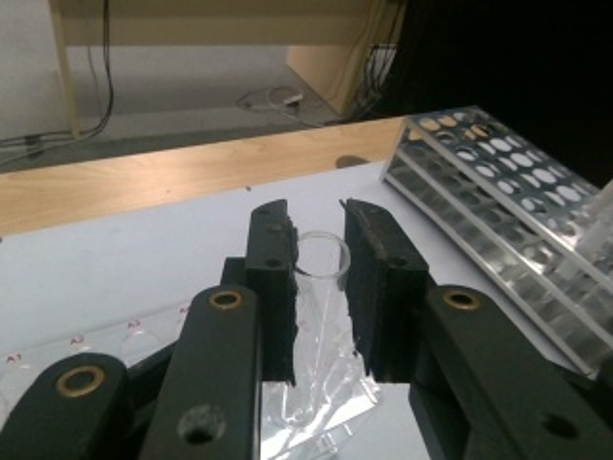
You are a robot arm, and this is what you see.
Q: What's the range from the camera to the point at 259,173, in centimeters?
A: about 43.2 cm
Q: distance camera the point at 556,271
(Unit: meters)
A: about 0.317 m
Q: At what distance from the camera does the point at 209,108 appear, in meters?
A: about 1.781 m
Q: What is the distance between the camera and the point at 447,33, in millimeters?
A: about 1350 mm
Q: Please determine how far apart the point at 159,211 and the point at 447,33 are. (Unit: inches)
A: about 51.7 in
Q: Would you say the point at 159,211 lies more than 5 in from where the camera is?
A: yes
